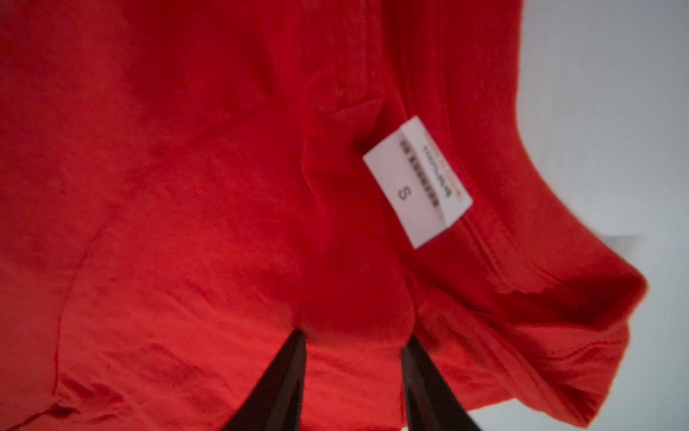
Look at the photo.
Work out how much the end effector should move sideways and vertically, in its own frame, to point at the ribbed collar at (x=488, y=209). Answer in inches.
1.8 inches to the right, 2.1 inches up
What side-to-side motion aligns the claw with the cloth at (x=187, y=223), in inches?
2.1 inches to the left
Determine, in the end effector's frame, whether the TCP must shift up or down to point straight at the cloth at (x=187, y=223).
up
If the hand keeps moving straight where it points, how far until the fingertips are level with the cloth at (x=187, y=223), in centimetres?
0.8 centimetres
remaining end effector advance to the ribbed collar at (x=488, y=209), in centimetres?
0.9 centimetres
